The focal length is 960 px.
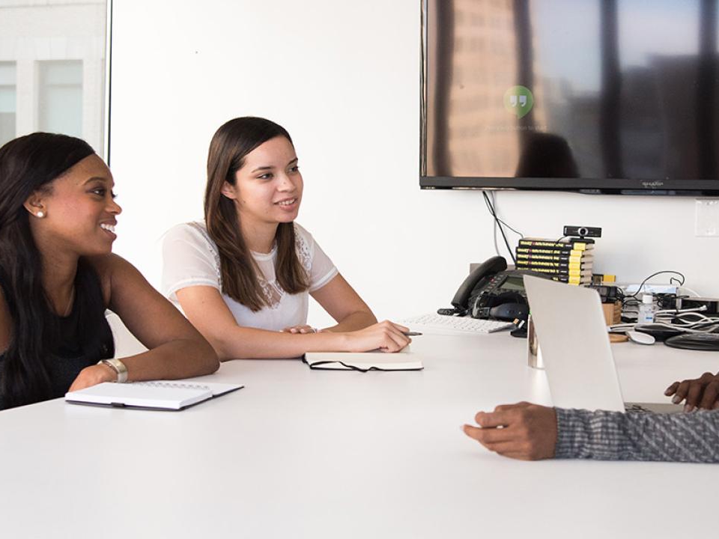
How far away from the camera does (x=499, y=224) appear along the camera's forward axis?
365cm

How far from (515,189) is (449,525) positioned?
271cm

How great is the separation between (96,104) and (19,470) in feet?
10.5

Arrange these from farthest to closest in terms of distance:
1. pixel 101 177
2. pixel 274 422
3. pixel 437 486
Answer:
pixel 101 177 > pixel 274 422 > pixel 437 486

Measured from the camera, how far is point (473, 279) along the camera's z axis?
3.07 meters

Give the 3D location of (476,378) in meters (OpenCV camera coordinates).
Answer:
(0.23, 0.21, 1.87)

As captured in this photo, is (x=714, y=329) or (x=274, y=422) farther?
(x=714, y=329)

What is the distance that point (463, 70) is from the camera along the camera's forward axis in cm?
364

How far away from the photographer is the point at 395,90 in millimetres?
3755

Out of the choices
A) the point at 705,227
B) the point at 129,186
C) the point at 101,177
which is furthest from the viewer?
the point at 129,186

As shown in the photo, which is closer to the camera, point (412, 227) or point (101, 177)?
point (101, 177)

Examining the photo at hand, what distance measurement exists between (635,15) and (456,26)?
2.17 ft

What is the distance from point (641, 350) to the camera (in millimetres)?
2327

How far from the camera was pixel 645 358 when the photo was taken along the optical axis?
218 centimetres

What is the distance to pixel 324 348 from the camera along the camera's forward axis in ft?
6.91

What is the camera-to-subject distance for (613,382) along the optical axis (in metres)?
1.35

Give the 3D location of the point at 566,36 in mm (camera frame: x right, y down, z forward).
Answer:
(767, -865, 3535)

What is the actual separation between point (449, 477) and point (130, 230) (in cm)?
315

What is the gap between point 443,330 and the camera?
2.65 m

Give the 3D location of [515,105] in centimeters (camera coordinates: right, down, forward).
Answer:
(59, -62, 359)

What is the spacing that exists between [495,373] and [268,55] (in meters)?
2.33

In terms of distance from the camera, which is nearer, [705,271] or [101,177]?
[101,177]

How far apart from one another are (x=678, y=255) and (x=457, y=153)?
0.90 m
